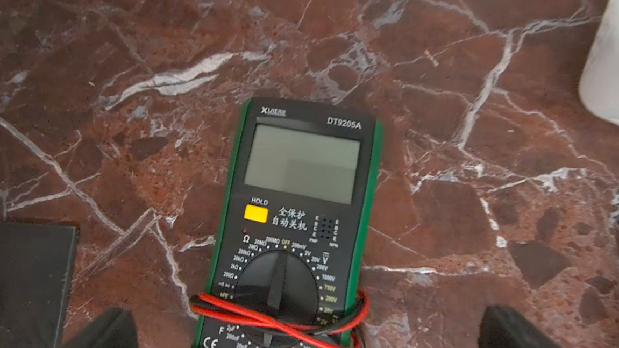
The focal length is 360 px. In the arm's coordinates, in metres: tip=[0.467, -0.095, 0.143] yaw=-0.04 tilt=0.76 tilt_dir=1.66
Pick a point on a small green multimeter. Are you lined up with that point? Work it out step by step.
Small green multimeter: at (290, 241)
Spot straight below the gripper: (329, 278)
Gap right in the picture ≈ -0.021 m
Gap up in the picture ≈ 0.017 m
Picture right, in the arm's axes = (cos(yaw), sin(yaw)) = (cos(-0.04), sin(-0.04)) = (0.999, -0.040)
Picture up, in the arm's axes = (-sin(yaw), cos(yaw)) = (0.040, 0.999)
Move = gap right · picture right + gap up · picture up = -0.021 · (0.999, -0.040) + 0.017 · (0.040, 0.999) = (-0.020, 0.018) m
Goal = tip + move = (0.467, -0.095) + (-0.020, 0.018) = (0.447, -0.077) m
Length of the move = √((-0.020)² + 0.018²) = 0.027 m
Lined up (within 0.02 m)? 0.027 ≥ 0.02, so no
